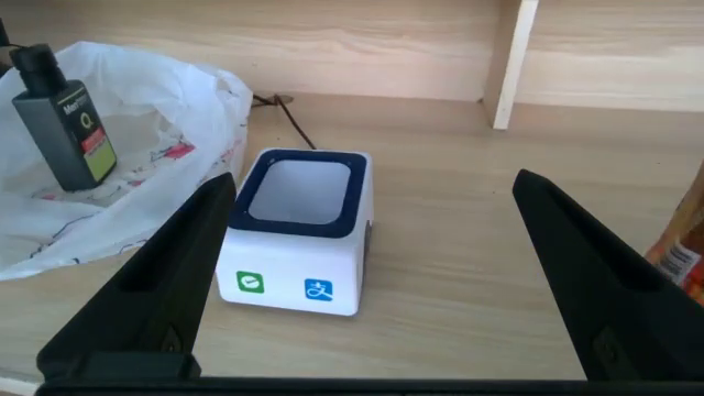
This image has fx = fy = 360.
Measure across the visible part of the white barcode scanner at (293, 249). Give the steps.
Real size ≈ 12.3 cm
Endpoints: (286, 308), (305, 150)
Apparent size = √((305 - 286)² + (308 - 150)²) = 159 px
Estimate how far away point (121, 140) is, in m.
0.472
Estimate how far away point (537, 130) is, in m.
0.480
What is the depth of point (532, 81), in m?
0.536
